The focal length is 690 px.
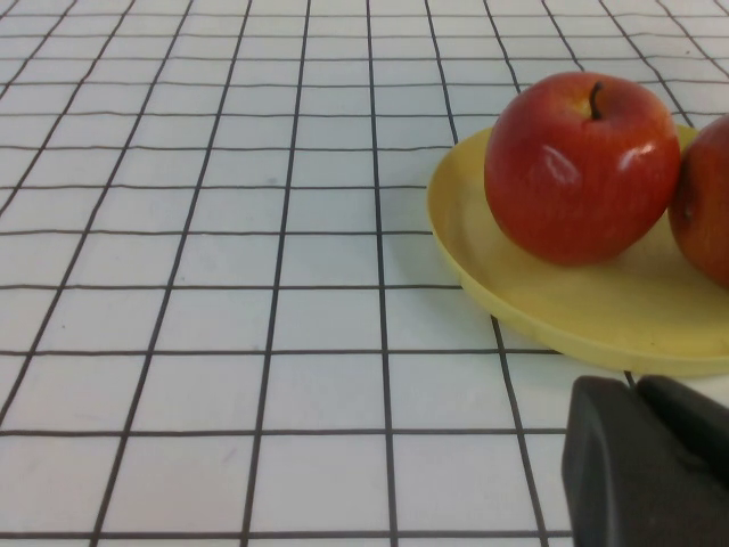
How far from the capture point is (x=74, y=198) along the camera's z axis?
0.365 m

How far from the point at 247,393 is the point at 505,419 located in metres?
0.098

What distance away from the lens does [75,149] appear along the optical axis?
0.402 m

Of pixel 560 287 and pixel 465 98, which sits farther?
pixel 465 98

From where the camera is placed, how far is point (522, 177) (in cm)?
28.0

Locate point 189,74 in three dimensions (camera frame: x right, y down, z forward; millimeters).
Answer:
(-116, -142, 473)

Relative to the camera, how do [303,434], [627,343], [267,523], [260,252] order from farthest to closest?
[260,252] → [627,343] → [303,434] → [267,523]

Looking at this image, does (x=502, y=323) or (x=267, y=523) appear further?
(x=502, y=323)

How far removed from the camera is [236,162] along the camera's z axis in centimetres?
39.1

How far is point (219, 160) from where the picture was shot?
15.46 inches

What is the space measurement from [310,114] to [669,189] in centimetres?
23.0

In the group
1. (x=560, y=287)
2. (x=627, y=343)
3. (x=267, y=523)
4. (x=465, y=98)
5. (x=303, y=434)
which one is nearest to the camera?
(x=267, y=523)

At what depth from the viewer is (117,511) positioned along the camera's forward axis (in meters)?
0.230

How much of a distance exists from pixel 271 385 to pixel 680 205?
0.605ft

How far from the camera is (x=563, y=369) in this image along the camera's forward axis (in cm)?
27.4

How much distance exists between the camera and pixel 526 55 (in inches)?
19.45

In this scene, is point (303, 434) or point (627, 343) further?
point (627, 343)

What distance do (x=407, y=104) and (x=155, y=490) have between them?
11.56 inches

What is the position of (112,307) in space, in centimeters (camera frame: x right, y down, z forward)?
(-10.9, 1.1, 30.3)

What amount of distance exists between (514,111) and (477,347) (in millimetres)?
100

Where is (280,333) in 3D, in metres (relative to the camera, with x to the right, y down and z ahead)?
(-0.033, 0.021, 0.290)

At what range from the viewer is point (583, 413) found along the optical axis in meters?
0.104

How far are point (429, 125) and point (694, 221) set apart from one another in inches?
7.16
